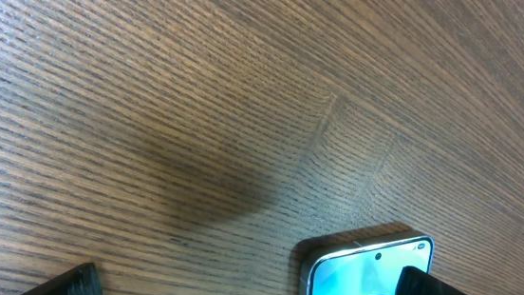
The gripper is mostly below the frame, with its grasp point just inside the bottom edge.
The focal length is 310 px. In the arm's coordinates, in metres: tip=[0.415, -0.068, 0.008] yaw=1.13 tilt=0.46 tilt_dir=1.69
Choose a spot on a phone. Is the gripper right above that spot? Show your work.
Phone: at (350, 272)
Where the gripper would land: (227, 250)
Error right in the image ≈ 0.052 m
Error up in the image ≈ -0.015 m
Image right, in the arm's axes = (cos(yaw), sin(yaw)) = (cos(1.13), sin(1.13)) = (0.427, 0.904)
Image up, in the arm's axes = (-sin(yaw), cos(yaw)) = (-0.904, 0.427)
Move = error right × image right + error up × image up = 0.052 × (0.427, 0.904) + (-0.015) × (-0.904, 0.427) = (0.036, 0.041) m
Target = tip + move = (0.415, -0.068) + (0.036, 0.041) = (0.451, -0.027) m
Length of the move = √(0.036² + 0.041²) = 0.055 m
Lined up (within 0.02 m)? 0.055 ≥ 0.02, so no
